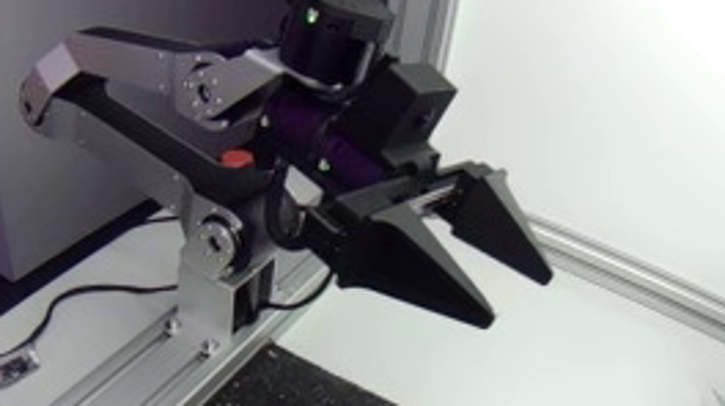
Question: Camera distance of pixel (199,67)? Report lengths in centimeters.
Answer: Depth: 39.8 centimeters.

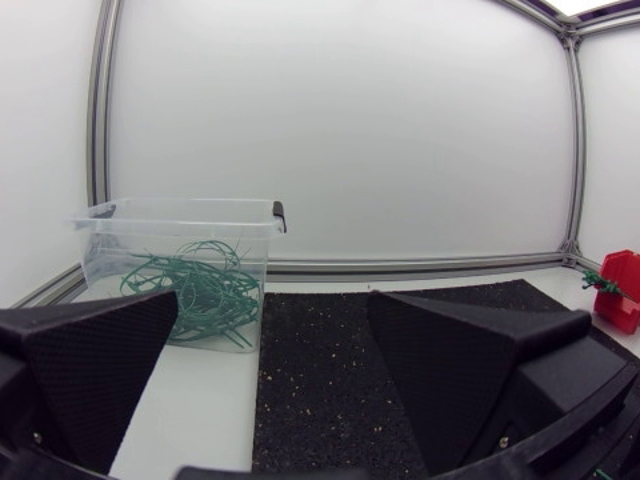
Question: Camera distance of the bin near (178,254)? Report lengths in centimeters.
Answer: Depth: 30.2 centimeters.

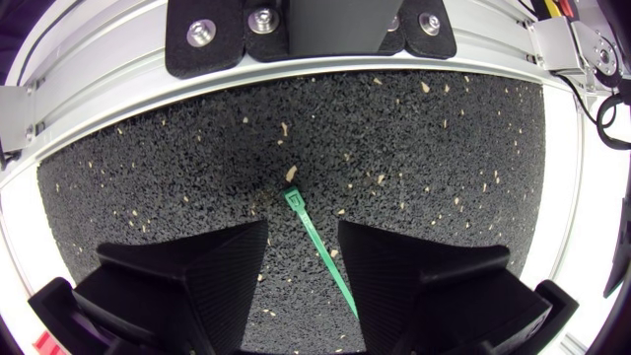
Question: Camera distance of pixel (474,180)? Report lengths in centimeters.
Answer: Depth: 14.8 centimeters.

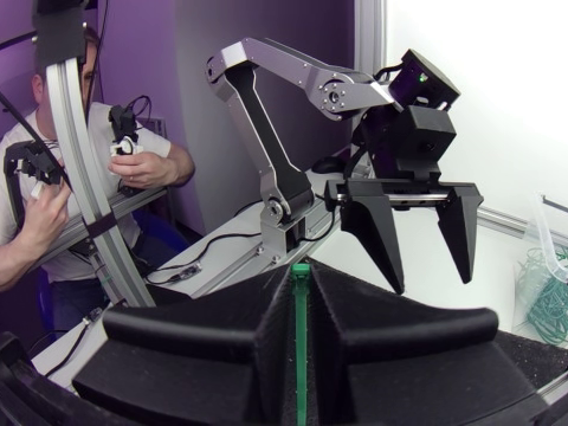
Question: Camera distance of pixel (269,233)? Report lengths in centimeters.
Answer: Depth: 48.6 centimeters.

